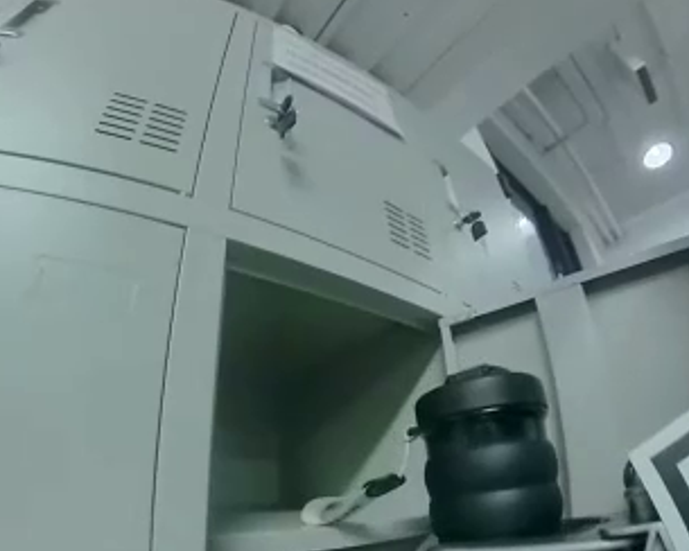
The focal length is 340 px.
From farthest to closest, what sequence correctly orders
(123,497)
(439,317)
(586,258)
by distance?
(586,258) → (439,317) → (123,497)

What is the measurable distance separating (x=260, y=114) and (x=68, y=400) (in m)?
0.34

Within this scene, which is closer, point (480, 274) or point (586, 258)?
point (480, 274)

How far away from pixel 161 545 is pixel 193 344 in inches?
4.75

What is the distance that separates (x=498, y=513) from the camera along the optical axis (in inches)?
5.78

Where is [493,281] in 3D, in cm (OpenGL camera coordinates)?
(22.7, -0.1, -52.8)

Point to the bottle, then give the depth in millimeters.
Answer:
(489, 455), 165 millimeters

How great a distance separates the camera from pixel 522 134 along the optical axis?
14.901 ft

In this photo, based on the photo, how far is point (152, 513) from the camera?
0.13 metres

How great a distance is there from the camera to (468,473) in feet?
0.54

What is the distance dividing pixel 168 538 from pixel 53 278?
6.53 inches

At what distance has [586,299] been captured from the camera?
0.30m

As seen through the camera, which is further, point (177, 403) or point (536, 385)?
point (536, 385)

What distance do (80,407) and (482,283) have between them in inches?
19.54

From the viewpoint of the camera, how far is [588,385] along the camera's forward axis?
0.26 meters

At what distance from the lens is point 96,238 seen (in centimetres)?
19.1

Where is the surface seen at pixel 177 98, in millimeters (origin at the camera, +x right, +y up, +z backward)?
(-148, 177, -306)

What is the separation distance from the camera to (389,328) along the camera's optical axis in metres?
0.48
